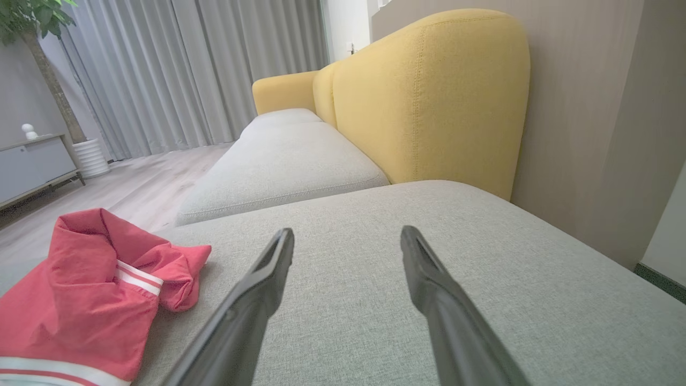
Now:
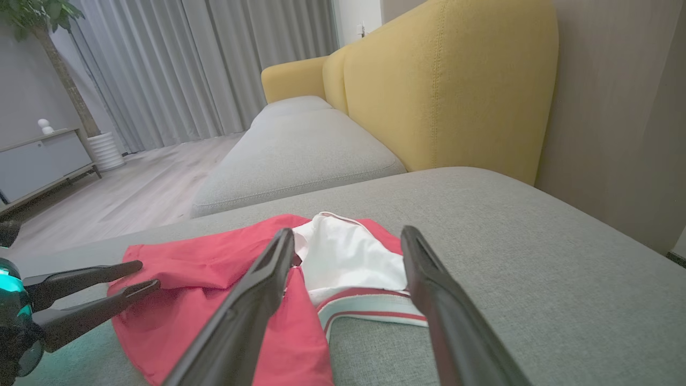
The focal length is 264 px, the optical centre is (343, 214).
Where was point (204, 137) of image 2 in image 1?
[193, 146]
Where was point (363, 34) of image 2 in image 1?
[353, 51]
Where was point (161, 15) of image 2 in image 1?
[154, 25]
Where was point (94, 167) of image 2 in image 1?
[78, 174]
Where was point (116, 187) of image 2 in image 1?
[99, 194]
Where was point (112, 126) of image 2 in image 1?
[99, 132]
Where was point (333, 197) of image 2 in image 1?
[316, 207]
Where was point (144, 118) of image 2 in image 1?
[132, 126]
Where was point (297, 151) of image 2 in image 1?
[284, 162]
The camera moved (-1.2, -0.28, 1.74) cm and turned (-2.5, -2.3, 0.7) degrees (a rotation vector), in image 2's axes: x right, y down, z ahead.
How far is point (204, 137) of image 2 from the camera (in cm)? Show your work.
In image 1: (193, 146)
Lens distortion: small
Without the rotation = (193, 146) rotated by (2.5, 2.3, -0.7) degrees = (204, 137)
Disparity in x = 204 − 204 = 0 px, too small to triangulate
Depth ≈ 350.1 cm
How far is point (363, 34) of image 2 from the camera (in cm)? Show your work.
In image 1: (353, 51)
Lens distortion: small
Without the rotation = (353, 51) rotated by (2.5, 2.3, -0.7) degrees = (362, 34)
Disparity in x = 362 − 363 = -1 px, too small to triangulate
Depth ≈ 208.5 cm
